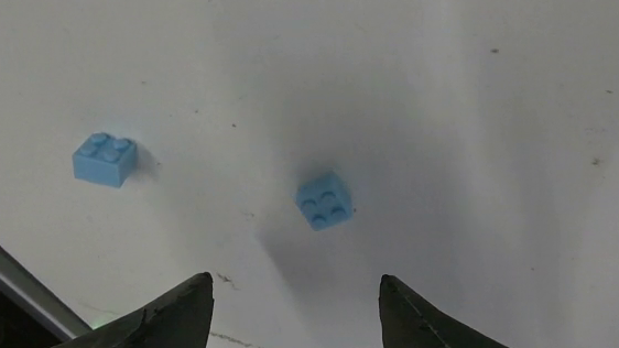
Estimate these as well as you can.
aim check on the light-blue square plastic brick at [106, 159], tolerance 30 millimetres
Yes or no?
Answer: No
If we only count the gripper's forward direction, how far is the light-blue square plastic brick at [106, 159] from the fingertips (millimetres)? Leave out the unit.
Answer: 32
